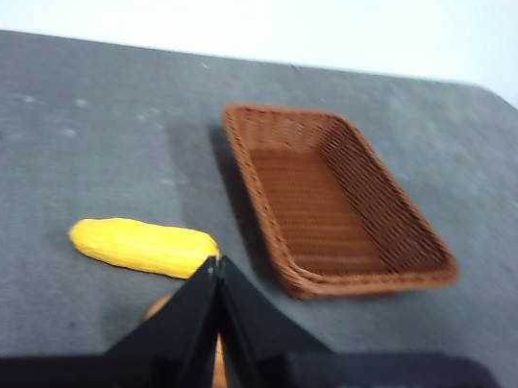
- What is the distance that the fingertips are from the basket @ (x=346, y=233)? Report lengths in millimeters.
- Distance is 419 millimeters.
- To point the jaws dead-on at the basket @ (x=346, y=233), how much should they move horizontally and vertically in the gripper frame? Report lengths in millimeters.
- It's 153 millimeters to the right and 168 millimeters down in the gripper's frame.
